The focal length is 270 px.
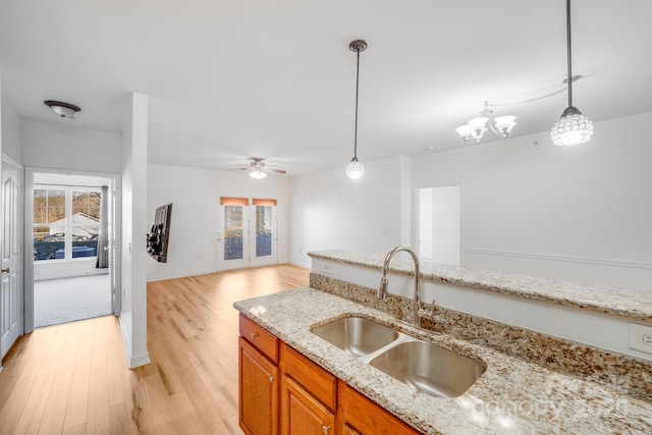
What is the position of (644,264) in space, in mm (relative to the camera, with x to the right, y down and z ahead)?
(3936, 579, 3383)

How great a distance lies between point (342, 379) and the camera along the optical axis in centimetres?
106

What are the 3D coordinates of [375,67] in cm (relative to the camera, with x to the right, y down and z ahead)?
(42, -127, 232)

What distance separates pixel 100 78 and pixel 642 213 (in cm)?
616

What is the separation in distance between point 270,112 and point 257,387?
283 centimetres

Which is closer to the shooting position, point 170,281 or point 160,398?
point 160,398

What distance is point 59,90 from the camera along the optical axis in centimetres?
268

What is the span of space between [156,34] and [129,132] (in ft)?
4.58

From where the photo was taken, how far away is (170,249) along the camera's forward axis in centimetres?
639

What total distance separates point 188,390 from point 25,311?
2819 mm

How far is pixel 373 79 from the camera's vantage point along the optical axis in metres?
2.53

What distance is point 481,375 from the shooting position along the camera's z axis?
3.62 feet

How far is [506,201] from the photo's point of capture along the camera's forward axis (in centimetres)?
451

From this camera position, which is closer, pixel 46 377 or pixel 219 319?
pixel 46 377

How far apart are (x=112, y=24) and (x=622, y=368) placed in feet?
10.3

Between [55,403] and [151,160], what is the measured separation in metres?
4.80

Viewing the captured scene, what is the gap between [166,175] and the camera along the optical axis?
6305 mm

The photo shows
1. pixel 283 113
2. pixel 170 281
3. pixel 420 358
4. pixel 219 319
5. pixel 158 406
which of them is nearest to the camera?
pixel 420 358

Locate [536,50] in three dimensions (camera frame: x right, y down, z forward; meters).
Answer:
(1.59, -1.26, 2.06)

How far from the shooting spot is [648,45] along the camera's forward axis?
2.01 m

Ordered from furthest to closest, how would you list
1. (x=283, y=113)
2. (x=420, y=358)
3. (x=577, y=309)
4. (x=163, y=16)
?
(x=283, y=113)
(x=163, y=16)
(x=420, y=358)
(x=577, y=309)

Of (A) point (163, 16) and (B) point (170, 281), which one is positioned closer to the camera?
(A) point (163, 16)

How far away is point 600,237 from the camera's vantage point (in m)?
3.67
